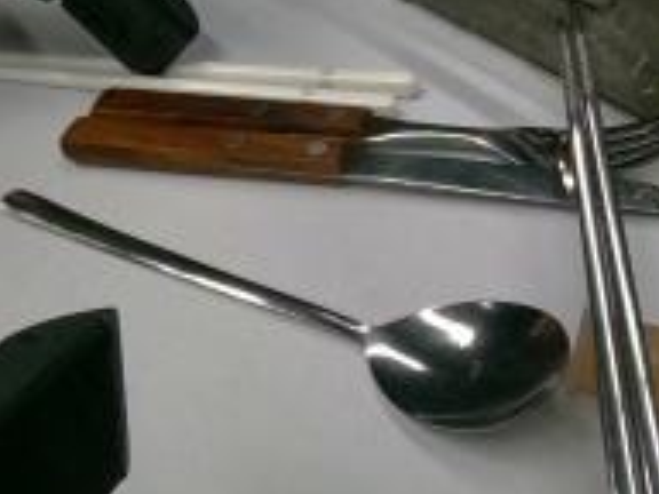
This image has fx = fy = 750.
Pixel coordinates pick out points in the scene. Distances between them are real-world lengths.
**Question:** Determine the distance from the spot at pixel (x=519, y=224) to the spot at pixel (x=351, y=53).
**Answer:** 11.3cm

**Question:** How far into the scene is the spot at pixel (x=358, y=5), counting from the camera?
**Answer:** 31.2cm

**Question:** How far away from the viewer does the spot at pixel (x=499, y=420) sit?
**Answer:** 15.3cm

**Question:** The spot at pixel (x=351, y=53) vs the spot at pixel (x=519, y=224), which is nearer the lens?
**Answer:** the spot at pixel (x=519, y=224)

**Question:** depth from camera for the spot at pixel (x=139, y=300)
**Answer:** 21.0cm

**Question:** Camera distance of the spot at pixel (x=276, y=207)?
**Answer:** 22.9cm

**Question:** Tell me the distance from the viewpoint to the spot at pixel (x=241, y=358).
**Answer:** 19.0cm

